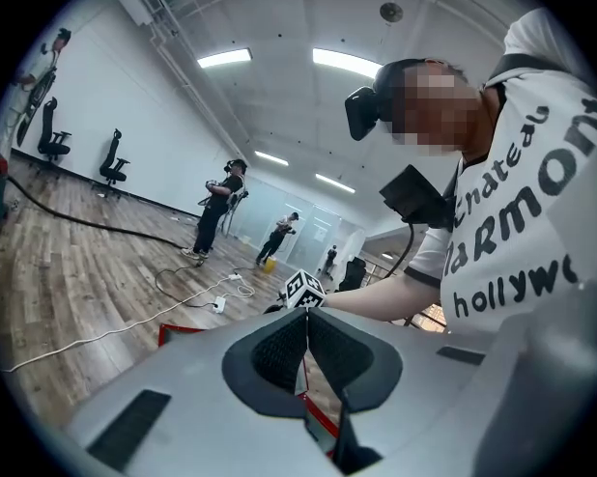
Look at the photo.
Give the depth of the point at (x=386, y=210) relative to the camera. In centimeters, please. approximately 428.7 cm
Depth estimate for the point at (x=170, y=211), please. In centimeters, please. approximately 332.1 cm
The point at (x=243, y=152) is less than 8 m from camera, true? yes
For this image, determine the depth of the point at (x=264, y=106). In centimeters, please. approximately 317.8 cm
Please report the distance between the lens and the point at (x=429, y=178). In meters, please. approximately 2.437 m
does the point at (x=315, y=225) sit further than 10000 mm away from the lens no
